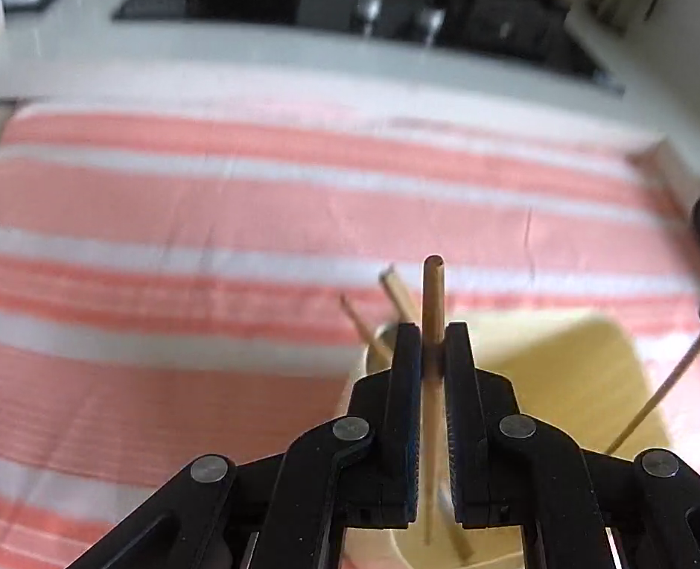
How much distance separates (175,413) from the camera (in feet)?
0.93

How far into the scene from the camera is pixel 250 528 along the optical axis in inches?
2.90

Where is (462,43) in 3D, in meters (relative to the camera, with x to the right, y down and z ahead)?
(0.146, -0.327, 0.551)

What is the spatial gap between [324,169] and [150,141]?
0.584ft

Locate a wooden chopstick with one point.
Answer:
[431, 293]

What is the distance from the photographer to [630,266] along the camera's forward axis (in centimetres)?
43.6

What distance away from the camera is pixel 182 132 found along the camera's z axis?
424 millimetres

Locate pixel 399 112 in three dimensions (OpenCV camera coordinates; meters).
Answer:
(0.053, -0.191, 0.487)

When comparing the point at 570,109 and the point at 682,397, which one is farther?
the point at 570,109

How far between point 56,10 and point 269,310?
511mm

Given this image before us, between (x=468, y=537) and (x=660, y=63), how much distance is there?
3.199ft

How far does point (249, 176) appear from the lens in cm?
40.9

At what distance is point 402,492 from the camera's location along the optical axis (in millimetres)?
74

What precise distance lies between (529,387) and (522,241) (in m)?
0.20

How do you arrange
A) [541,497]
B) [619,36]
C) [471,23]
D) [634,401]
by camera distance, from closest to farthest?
[541,497] < [634,401] < [471,23] < [619,36]

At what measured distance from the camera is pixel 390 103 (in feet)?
1.57

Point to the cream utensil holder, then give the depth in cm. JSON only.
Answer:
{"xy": [581, 383], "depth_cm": 25.1}

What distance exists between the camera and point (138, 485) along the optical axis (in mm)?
250

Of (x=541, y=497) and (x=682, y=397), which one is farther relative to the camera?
(x=682, y=397)
